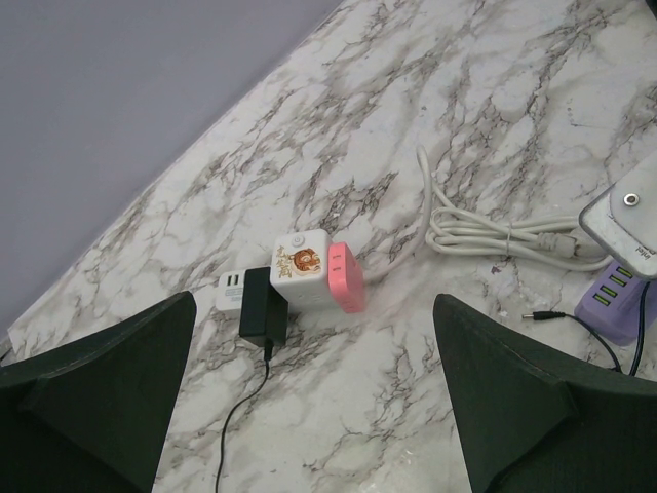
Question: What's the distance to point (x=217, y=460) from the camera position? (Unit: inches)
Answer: 16.4

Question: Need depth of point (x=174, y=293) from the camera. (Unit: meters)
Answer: 0.536

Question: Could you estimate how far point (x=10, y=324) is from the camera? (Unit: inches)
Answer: 24.7

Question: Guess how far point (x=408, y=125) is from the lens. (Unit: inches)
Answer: 20.6

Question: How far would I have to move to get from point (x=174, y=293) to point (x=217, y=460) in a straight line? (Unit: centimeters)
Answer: 22.1

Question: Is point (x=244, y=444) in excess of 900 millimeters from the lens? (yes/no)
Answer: No.

